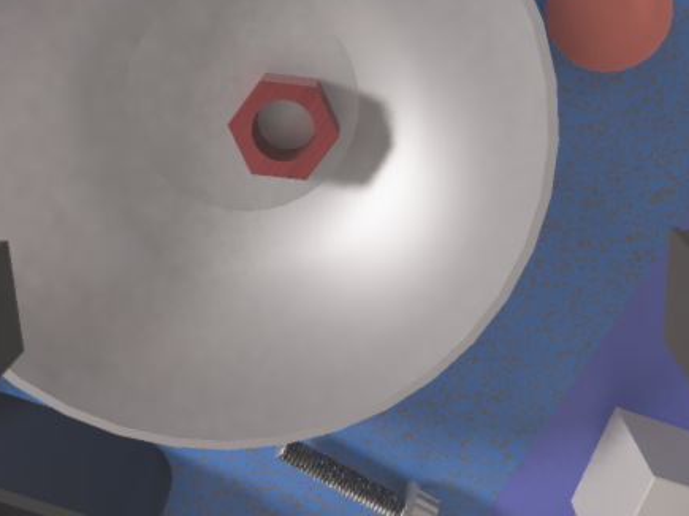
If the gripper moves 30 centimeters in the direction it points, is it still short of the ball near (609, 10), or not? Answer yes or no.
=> No.
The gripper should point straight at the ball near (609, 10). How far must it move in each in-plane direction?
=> Needs 7.2 centimeters right and 2.6 centimeters up to point at the ball near (609, 10).
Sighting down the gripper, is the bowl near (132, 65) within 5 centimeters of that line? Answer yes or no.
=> No.
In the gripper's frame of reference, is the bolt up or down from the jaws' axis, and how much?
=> The bolt is 15.3 centimeters down.
